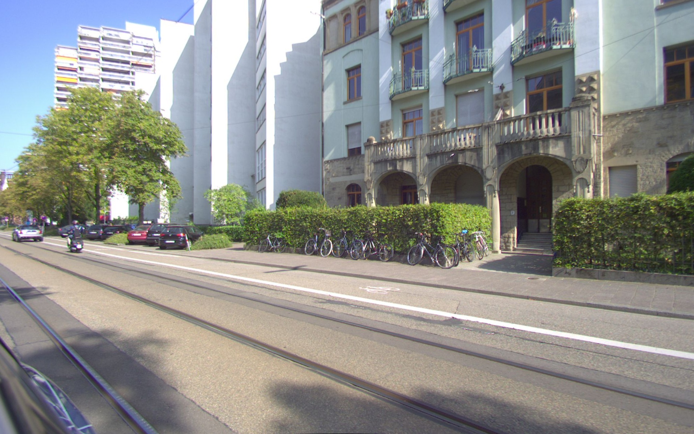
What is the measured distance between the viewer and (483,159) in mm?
14513

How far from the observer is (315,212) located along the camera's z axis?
51.1ft

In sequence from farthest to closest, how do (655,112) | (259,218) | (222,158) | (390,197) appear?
(222,158)
(390,197)
(259,218)
(655,112)

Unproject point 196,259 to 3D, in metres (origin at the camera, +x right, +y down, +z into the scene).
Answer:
(-6.59, 1.91, 16.42)

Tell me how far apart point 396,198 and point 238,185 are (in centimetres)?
1992

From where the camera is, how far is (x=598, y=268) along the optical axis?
28.4ft

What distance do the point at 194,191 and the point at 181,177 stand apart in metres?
7.95

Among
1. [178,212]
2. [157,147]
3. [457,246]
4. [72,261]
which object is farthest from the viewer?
[178,212]

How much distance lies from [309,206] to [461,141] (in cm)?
782

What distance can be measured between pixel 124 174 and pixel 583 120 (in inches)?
1138

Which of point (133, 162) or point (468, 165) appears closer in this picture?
point (468, 165)

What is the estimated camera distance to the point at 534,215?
662 inches

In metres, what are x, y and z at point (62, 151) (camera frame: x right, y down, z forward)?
(-27.70, -6.20, 35.82)

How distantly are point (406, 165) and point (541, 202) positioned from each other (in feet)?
20.2

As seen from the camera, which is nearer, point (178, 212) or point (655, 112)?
point (655, 112)

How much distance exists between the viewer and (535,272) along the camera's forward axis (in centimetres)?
990

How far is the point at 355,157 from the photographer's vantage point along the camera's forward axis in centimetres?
2160

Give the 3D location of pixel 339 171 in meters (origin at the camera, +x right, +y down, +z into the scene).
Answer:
(-0.15, -2.71, 22.69)

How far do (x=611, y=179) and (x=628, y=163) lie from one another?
74 centimetres

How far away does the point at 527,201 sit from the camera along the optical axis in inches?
644

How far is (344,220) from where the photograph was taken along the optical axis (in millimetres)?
14312

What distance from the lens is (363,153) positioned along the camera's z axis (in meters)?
21.3

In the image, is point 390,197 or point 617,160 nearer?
point 617,160
